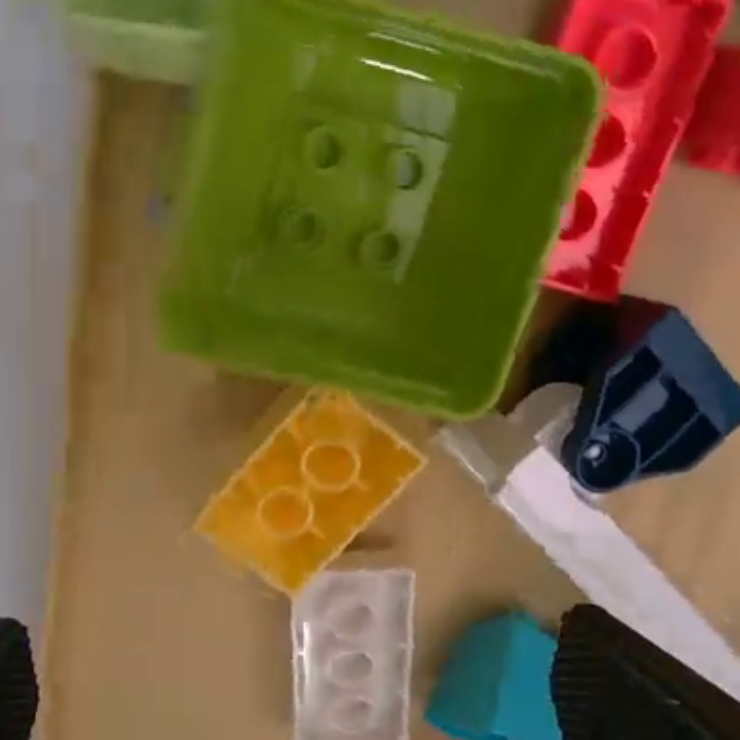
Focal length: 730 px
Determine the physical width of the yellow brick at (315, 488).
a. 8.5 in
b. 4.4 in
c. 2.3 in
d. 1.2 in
d
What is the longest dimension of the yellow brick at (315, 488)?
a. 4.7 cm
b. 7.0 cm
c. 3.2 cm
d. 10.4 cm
a
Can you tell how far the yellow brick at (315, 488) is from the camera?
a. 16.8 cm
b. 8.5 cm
a
